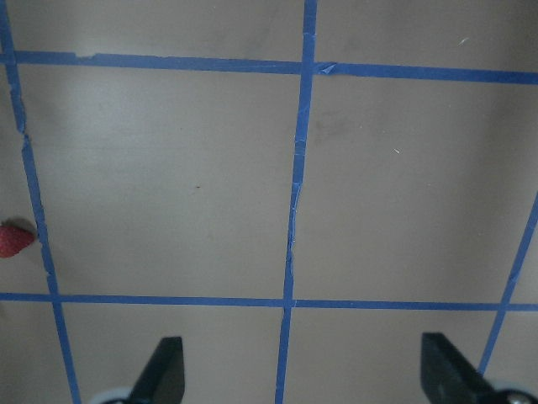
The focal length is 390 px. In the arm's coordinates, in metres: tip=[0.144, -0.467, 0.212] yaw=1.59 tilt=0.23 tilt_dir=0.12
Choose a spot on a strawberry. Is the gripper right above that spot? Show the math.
Strawberry: pixel (15, 239)
Spot straight below the gripper: (278, 189)
Offset right in the image ≈ -0.243 m
Offset up in the image ≈ -0.033 m
Image right, in the arm's axes = (cos(yaw), sin(yaw)) = (cos(1.59), sin(1.59)) = (-0.019, 1.000)
Image up, in the arm's axes = (-sin(yaw), cos(yaw)) = (-1.000, -0.019)
Move = offset right × image right + offset up × image up = -0.243 × (-0.019, 1.000) + (-0.033) × (-1.000, -0.019) = (0.038, -0.242) m
New position = tip + move = (0.144, -0.467) + (0.038, -0.242) = (0.182, -0.709) m
Length of the move = √(0.038² + (-0.242)²) = 0.245 m
Lined up (within 0.02 m)? 0.245 ≥ 0.02, so no
